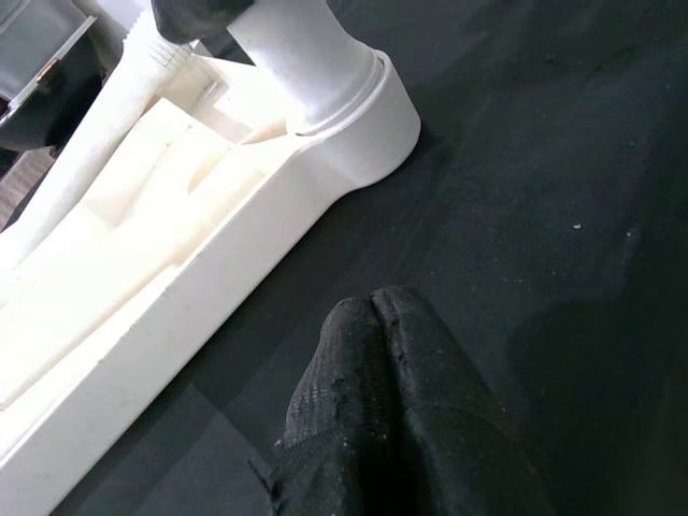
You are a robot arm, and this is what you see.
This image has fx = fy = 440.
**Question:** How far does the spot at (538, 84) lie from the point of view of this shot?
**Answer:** 20.0 cm.

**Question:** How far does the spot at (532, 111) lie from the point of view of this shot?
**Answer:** 19.3 cm.

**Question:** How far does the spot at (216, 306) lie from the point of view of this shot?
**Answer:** 20.3 cm.

